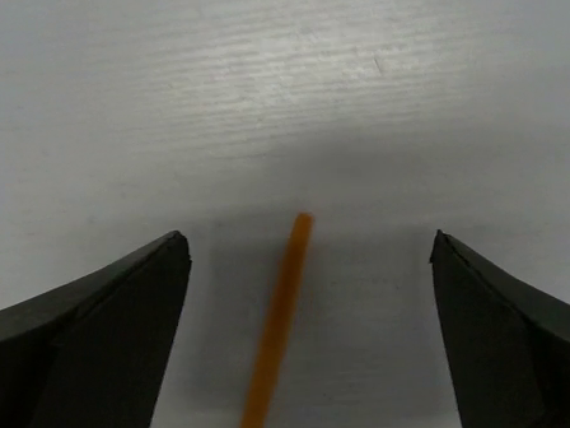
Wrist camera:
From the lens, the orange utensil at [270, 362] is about 184 millimeters away.
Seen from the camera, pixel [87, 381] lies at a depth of 92 millimeters.
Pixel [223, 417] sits 189 millimeters from the camera.
